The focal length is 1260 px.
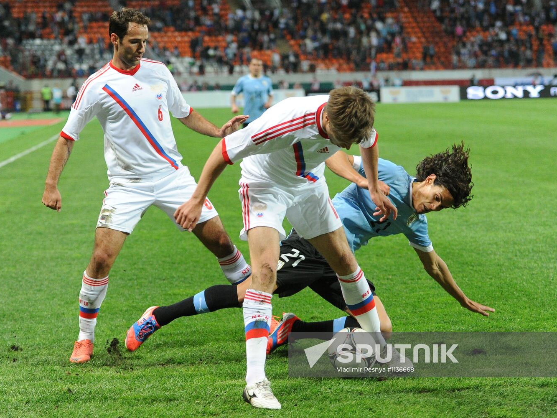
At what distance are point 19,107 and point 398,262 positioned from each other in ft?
194

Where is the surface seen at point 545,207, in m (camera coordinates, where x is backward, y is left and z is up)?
(-17.12, -3.63, 0.02)

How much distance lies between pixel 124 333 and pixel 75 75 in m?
61.9

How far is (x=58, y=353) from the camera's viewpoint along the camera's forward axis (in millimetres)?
8516

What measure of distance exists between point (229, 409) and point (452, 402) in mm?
1181

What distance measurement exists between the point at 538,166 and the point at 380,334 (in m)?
16.3

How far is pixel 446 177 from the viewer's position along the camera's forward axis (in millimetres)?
7648

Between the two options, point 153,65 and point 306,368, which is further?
point 153,65

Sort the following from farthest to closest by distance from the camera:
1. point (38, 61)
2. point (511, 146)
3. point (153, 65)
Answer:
point (38, 61), point (511, 146), point (153, 65)

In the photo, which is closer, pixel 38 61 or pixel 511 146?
pixel 511 146

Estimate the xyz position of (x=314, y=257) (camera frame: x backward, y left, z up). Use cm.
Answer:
(-834, -24, -32)

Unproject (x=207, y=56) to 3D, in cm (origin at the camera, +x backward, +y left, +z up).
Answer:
(-7344, 416, 890)

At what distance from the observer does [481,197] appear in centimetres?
1887

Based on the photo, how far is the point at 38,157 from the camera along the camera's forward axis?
31376 mm

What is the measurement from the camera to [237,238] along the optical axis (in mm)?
15281

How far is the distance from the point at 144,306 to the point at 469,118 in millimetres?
33894

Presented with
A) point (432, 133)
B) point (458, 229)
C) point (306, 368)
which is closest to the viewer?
point (306, 368)

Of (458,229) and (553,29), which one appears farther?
(553,29)

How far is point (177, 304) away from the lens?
8695 mm

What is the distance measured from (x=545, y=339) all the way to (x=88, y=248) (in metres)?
7.57

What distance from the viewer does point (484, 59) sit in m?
74.2

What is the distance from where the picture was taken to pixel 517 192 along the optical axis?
19.3 m

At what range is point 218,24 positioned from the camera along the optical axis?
78626mm
